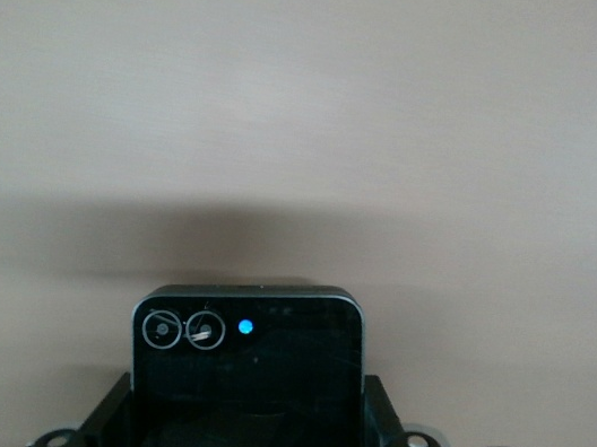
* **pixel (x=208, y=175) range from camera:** 17 centimeters.
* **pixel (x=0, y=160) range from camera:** 16 centimeters.
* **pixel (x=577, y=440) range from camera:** 21 centimeters.
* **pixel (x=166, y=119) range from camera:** 16 centimeters.
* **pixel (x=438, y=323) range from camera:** 19 centimeters.
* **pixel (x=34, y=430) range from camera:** 17 centimeters.
